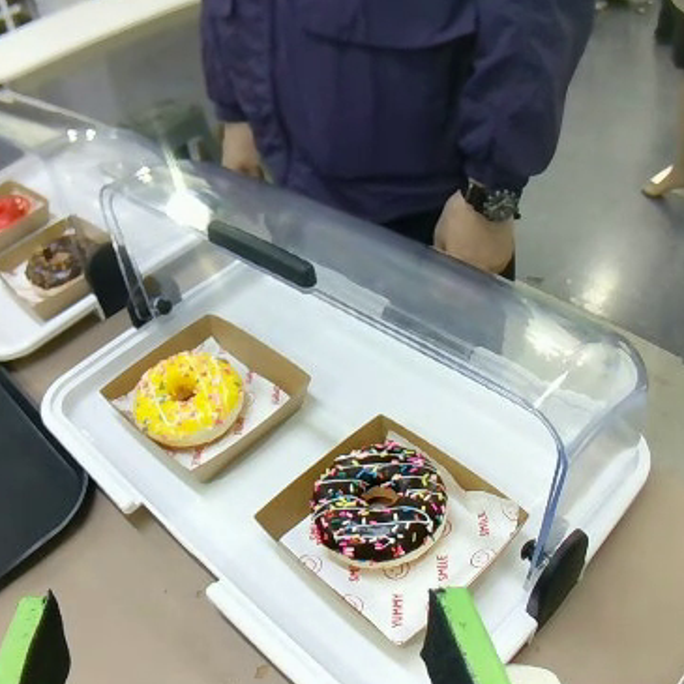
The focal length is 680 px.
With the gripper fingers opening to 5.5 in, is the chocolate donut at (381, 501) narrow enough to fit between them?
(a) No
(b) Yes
b
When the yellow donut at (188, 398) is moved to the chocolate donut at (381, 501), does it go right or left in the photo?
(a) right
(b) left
a
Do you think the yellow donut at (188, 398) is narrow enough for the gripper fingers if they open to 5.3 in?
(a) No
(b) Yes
b
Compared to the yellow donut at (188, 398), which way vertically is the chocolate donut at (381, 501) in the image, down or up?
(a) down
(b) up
a
